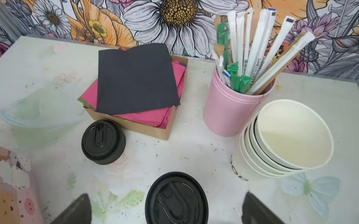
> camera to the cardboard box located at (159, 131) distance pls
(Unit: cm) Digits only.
36.3
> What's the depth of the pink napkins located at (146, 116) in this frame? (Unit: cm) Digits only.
38.3
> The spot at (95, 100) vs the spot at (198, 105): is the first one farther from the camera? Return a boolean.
false
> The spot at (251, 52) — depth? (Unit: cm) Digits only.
31.4
